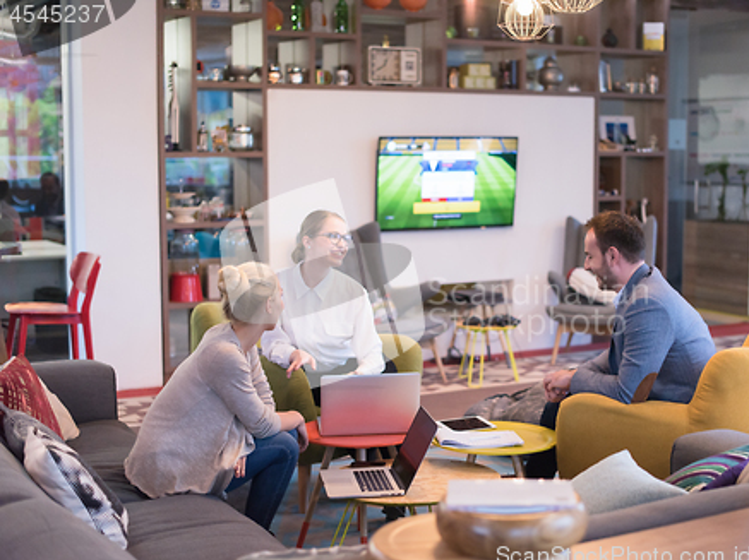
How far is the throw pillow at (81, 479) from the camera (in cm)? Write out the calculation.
Endpoints: (25, 436), (127, 538)
Actual size ≈ 38.3 cm
Size in pixels = √((127 − 25)² + (538 − 436)²) = 144 px
Focal length ≈ 910 px
Distance = focal length × actual size / size in pixels = 910 × 38.3 / 144 = 242.0 cm
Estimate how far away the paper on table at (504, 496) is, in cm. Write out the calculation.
Endpoints: (445, 499), (578, 495)
Actual size ≈ 17.4 cm
Size in pixels = √((578 − 445)² + (499 − 495)²) = 133 px
Distance = focal length × actual size / size in pixels = 910 × 17.4 / 133 = 119.1 cm
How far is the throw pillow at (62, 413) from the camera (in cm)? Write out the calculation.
Endpoints: (41, 379), (65, 440)
Actual size ≈ 26.6 cm
Size in pixels = √((65 − 41)² + (440 − 379)²) = 66 px
Distance = focal length × actual size / size in pixels = 910 × 26.6 / 66 = 366.8 cm
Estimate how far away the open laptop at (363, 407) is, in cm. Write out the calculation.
Endpoints: (320, 406), (420, 402)
Actual size ≈ 37.2 cm
Size in pixels = √((420 − 320)² + (406 − 402)²) = 100 px
Distance = focal length × actual size / size in pixels = 910 × 37.2 / 100 = 338.5 cm
